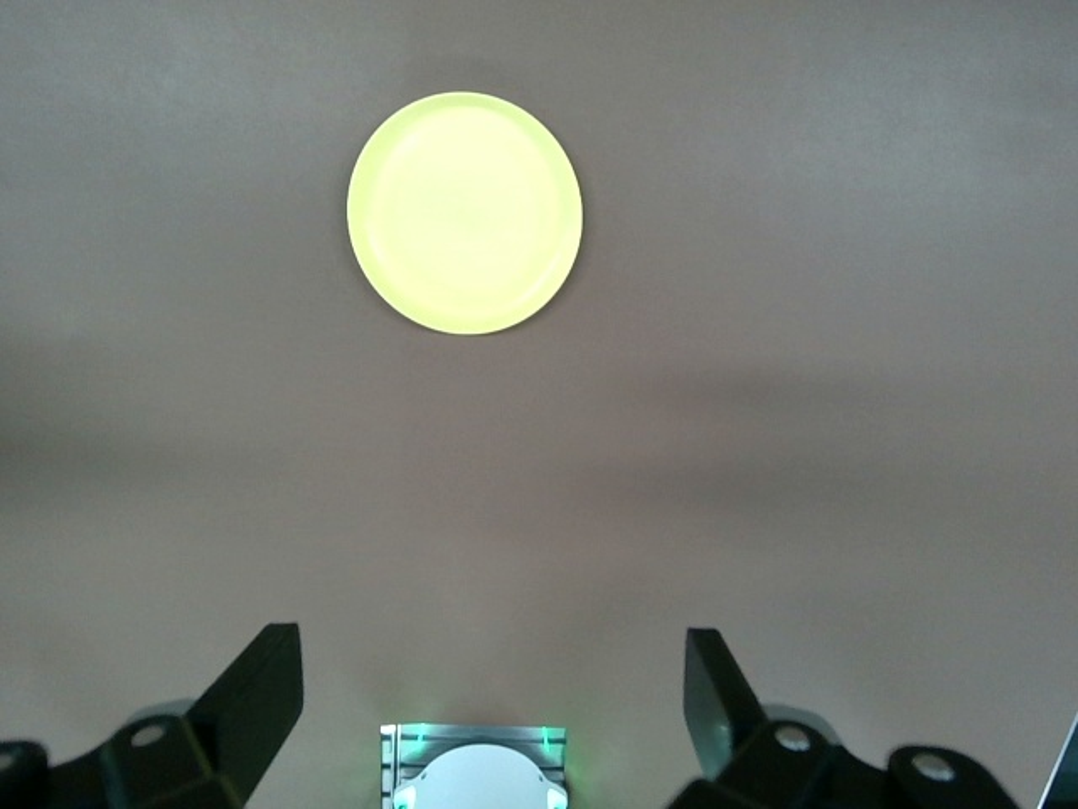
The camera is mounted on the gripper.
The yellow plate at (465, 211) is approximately seven inches in width.
